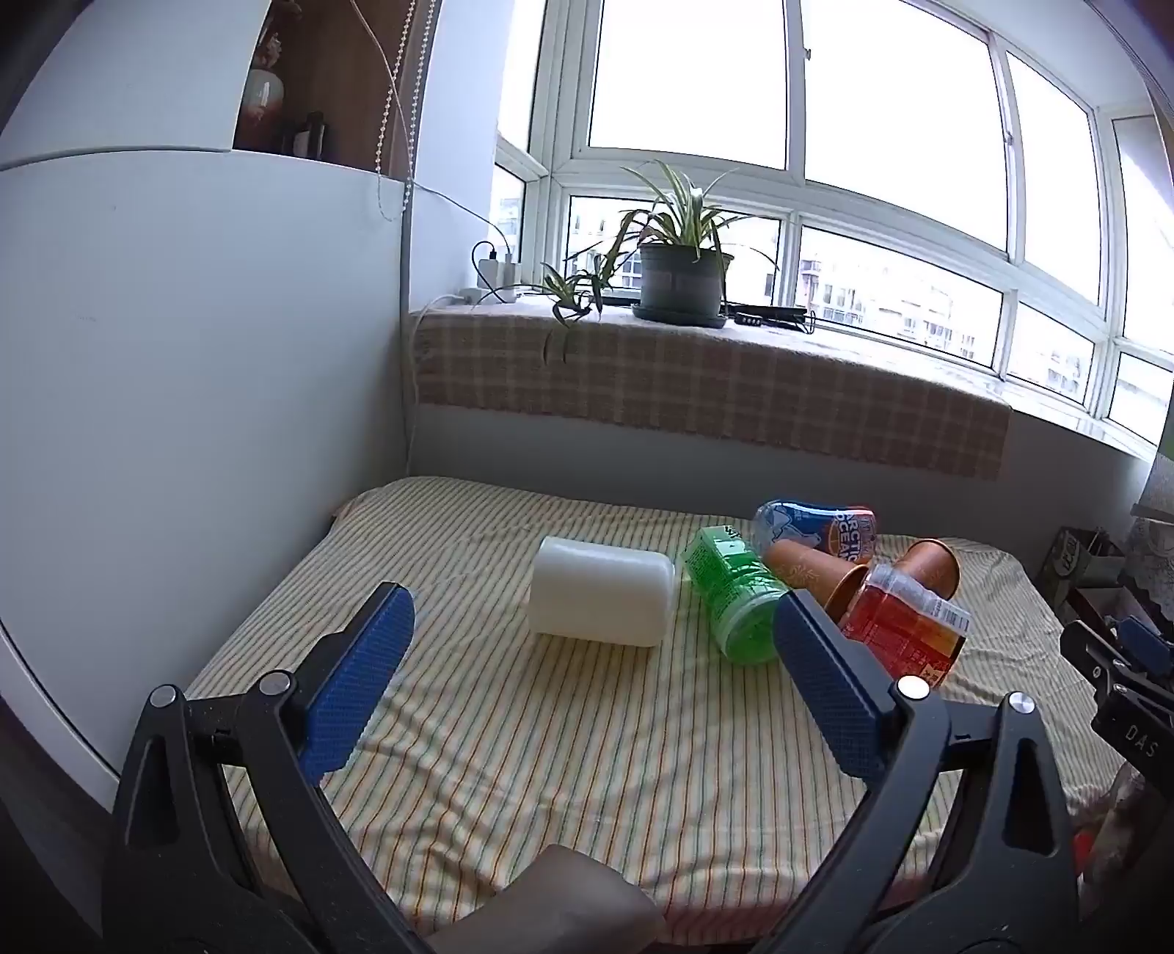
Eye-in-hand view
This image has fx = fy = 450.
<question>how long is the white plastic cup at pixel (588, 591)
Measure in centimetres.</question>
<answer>Probably 9.7 centimetres.</answer>
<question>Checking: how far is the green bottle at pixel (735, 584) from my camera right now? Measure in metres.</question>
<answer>About 0.304 metres.</answer>
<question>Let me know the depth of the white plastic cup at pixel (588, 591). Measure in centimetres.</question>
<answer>Roughly 29.2 centimetres from the viewpoint.</answer>
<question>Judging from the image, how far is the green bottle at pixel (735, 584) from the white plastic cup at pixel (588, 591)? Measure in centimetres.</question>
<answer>Roughly 10.5 centimetres.</answer>
